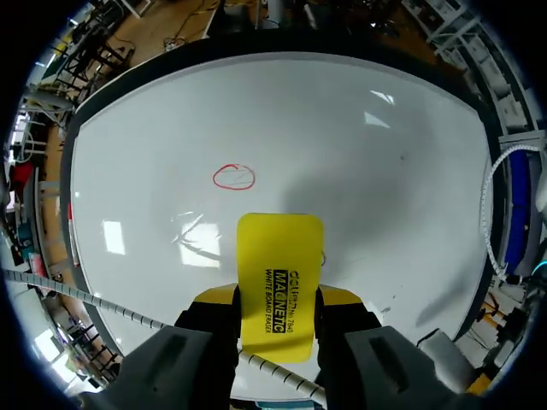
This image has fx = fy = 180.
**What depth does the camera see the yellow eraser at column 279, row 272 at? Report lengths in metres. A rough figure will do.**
About 0.09 m from the camera.

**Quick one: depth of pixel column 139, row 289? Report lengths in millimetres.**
Around 185 mm.

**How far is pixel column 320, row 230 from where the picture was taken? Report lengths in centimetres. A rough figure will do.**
About 9 cm.

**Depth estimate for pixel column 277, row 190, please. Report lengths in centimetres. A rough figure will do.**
Maybe 17 cm.

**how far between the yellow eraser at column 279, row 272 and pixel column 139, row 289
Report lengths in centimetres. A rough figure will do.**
I'd say 24 cm.

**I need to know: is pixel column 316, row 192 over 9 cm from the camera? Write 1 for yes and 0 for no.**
1

